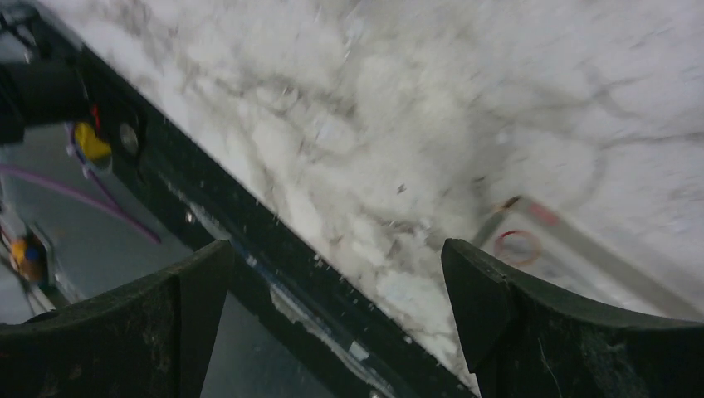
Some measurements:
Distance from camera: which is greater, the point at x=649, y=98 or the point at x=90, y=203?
The point at x=90, y=203.
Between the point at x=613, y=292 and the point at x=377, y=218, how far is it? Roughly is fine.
Approximately 13 centimeters.
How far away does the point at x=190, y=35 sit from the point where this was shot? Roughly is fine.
Approximately 27 centimeters.
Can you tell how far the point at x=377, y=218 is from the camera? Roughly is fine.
Approximately 24 centimeters.
